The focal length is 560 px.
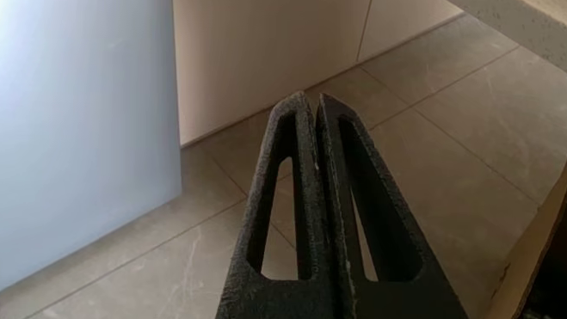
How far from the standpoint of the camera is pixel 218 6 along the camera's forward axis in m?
1.098

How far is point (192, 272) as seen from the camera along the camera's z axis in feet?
3.894

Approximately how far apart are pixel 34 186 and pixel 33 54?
0.274 metres

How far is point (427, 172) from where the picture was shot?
1433 millimetres

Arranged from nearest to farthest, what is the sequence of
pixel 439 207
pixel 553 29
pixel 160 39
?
pixel 553 29 → pixel 160 39 → pixel 439 207

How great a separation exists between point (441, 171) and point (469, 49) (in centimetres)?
55.3

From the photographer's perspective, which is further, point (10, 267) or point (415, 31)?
point (415, 31)

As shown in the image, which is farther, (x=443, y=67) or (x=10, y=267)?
(x=443, y=67)

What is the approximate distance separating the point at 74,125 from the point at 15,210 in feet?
0.639

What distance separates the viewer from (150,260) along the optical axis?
1.193 meters

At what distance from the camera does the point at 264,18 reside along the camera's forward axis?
1.213 metres

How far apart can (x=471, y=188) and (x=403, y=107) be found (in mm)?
310

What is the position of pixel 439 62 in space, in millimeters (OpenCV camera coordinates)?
(483, -304, 1723)

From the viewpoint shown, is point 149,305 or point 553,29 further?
point 149,305

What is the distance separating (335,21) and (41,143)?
30.82 inches

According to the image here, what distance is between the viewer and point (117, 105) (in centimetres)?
98.7

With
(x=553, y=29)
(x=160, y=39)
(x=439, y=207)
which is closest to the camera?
(x=553, y=29)

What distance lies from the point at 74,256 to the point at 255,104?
1.827 ft

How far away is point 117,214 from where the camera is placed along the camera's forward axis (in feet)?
3.870

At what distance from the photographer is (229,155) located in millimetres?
1386

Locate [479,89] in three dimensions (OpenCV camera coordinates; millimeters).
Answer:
(583, -209, 1657)

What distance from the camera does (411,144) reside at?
1493 millimetres

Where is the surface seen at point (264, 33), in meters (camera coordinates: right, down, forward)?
(-0.045, -0.287, 1.248)
